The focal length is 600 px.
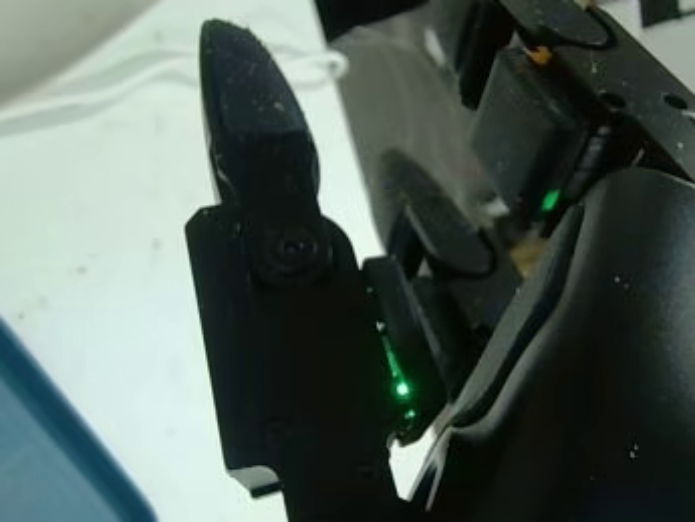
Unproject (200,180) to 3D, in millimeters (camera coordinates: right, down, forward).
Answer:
(-81, -44, 356)

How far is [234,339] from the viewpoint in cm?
7.8

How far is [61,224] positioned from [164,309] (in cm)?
6.4

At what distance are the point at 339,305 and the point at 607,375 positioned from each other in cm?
3.5

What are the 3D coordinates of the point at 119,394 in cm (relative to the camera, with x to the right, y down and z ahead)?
(-10.2, 6.1, 28.5)

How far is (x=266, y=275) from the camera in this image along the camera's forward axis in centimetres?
8.1

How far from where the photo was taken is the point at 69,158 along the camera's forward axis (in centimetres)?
28.6

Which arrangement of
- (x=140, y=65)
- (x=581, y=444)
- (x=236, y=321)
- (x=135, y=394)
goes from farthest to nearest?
(x=140, y=65)
(x=135, y=394)
(x=236, y=321)
(x=581, y=444)

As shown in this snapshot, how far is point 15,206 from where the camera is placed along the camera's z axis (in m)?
0.261

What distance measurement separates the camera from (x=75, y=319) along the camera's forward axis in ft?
0.899

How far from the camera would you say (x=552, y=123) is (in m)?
0.093

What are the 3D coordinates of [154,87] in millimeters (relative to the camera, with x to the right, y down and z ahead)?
(-99, -89, 338)

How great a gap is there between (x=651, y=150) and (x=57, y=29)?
0.088 m

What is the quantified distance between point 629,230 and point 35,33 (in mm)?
84

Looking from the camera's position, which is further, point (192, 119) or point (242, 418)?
point (192, 119)

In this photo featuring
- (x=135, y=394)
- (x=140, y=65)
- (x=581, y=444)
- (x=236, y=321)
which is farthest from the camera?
(x=140, y=65)

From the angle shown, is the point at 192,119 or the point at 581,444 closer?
the point at 581,444

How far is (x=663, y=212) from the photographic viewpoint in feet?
0.231

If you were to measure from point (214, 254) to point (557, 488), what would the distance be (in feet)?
0.170

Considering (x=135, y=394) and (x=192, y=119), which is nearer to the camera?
(x=135, y=394)

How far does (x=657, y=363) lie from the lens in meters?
0.059

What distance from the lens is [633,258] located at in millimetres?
66

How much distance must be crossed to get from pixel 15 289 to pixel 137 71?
133 mm
